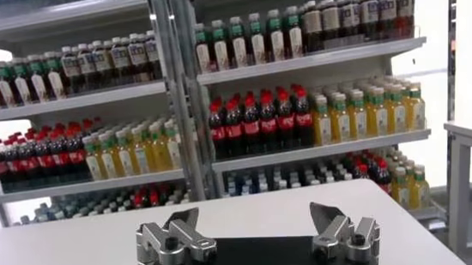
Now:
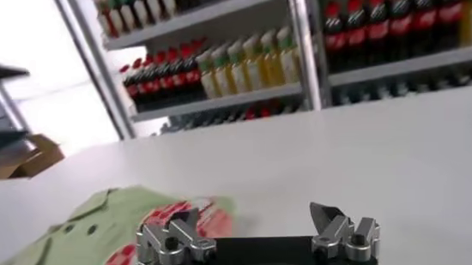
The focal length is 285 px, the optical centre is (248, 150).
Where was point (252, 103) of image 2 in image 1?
[141, 186]
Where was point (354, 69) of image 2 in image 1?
[234, 158]
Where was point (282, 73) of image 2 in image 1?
[170, 158]
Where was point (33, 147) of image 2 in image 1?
out of view
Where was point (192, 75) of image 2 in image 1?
[76, 156]
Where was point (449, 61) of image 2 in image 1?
[308, 155]
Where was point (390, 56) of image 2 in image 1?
[263, 148]
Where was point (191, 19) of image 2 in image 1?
[78, 102]
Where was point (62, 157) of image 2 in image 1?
out of view
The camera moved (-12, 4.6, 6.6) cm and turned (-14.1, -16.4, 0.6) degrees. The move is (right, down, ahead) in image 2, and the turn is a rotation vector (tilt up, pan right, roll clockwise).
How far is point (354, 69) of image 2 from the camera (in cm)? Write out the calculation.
Match in image 1: (234, 158)
Lens distortion: small
With the camera's turn undone = (234, 158) rotated by (14.1, 16.4, -0.6) degrees = (318, 85)
Disparity in x = 318 - 354 = -36 px
Pixels from centre = 318 - 248 = 70 px
Depth = (focal length * move right - pixels from centre * move ahead) / disparity = (285 * (-12) - 70 * 6.6) / (-36) = (-3420 - 462) / (-36) = -3882 / (-36) = 107.8 cm
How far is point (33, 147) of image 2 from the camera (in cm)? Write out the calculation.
Match in image 1: out of view, so can't triangulate
Depth ≈ 277.2 cm
